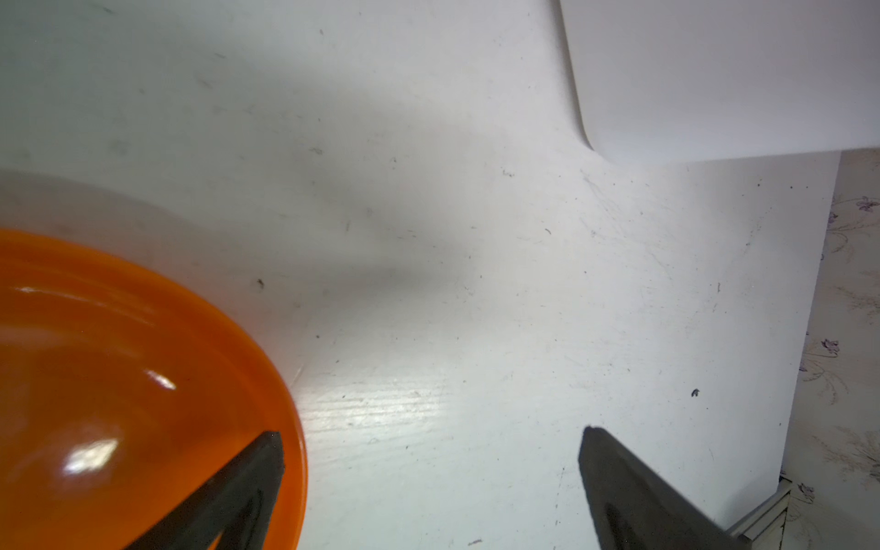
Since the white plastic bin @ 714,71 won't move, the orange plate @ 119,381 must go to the right in the image to meet it.
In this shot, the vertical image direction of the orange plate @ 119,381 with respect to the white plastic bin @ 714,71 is down.
